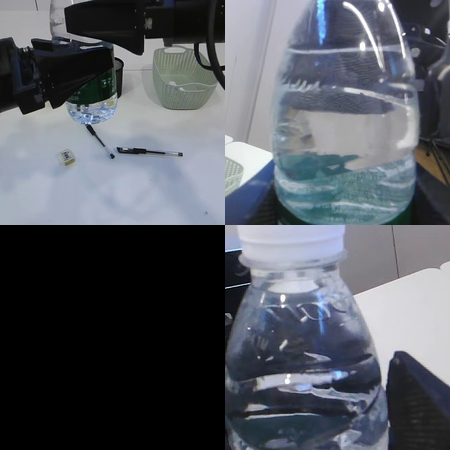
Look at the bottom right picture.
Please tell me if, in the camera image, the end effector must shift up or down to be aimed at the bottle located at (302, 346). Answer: Up.
